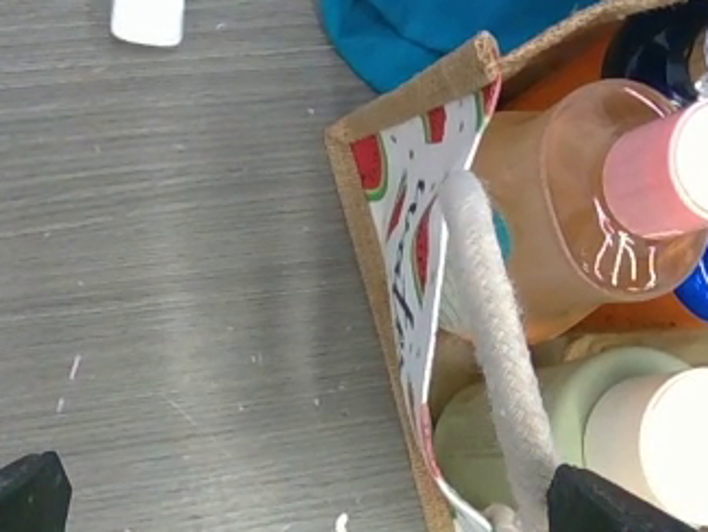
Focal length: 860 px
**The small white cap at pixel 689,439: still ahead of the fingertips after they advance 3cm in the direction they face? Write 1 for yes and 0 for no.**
1

